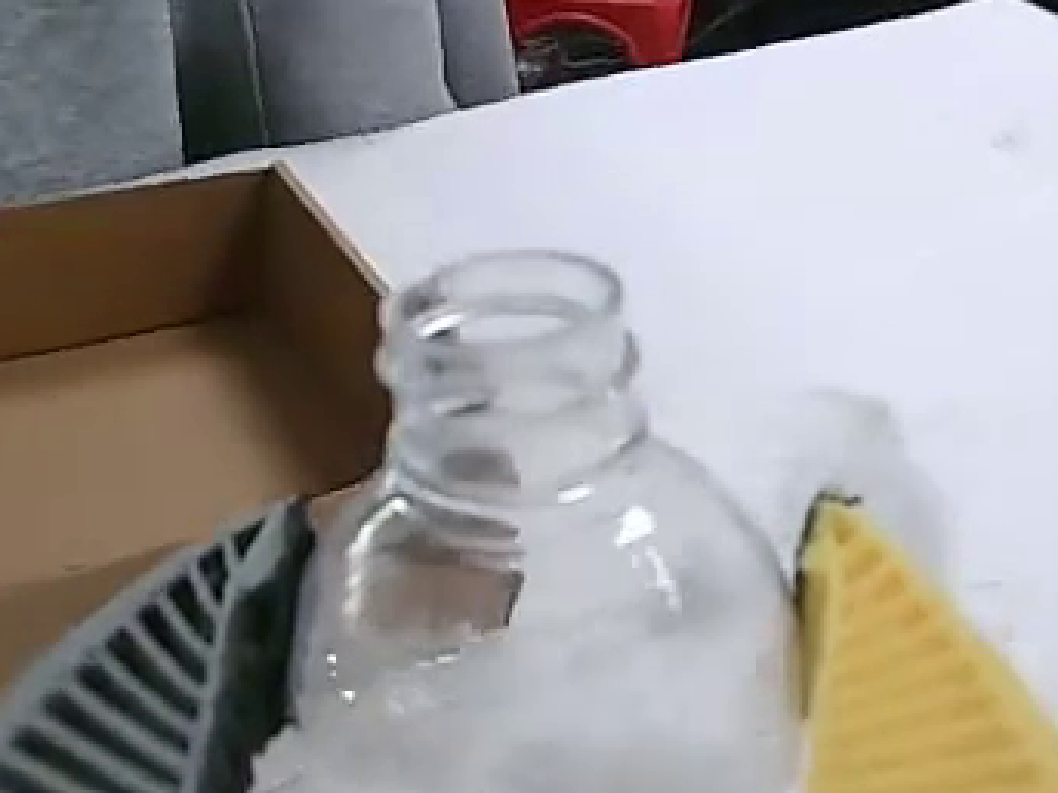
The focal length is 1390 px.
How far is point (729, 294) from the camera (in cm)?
54.1
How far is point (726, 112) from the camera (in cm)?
70.0
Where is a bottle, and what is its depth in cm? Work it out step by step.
Location: (553, 695)
Opposite edges: (313, 644), (791, 644)
Size in pixels = 791 − 313 = 478 px
Actual size ≈ 3.9 cm
Distance = focal length × actual size / size in pixels = 1390 × 3.9 / 478 = 11.3 cm
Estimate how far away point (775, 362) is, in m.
0.50
